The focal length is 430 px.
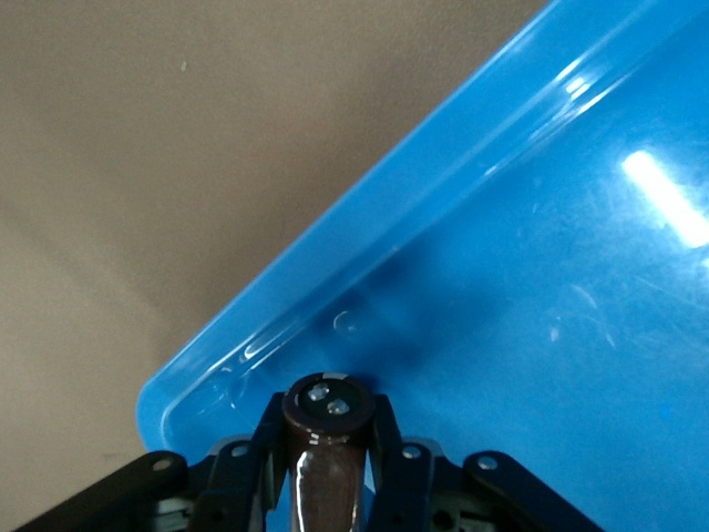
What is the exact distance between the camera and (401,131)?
0.416 feet

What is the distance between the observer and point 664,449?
14.1 centimetres

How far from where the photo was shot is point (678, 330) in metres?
0.125

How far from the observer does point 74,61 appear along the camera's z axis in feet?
0.482

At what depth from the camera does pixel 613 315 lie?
128 millimetres

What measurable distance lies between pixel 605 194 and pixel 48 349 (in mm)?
250

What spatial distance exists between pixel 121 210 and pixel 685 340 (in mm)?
199

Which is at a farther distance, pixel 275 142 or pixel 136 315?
pixel 136 315

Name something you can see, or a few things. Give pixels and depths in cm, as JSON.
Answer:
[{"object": "capacitor", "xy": [325, 466], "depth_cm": 12.8}]

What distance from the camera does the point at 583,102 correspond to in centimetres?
10.7

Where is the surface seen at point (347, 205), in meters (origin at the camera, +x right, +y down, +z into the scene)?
(-0.003, -0.016, 0.107)

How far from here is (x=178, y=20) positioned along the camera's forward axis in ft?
0.432

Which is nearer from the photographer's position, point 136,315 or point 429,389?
point 429,389

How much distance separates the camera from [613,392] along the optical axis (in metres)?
0.138

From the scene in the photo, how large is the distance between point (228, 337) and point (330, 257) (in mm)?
46

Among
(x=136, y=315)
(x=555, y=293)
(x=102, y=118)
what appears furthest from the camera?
(x=136, y=315)

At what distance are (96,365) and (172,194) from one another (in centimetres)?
10.7

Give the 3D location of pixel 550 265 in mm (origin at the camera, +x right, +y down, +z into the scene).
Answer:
(57, -2, 126)
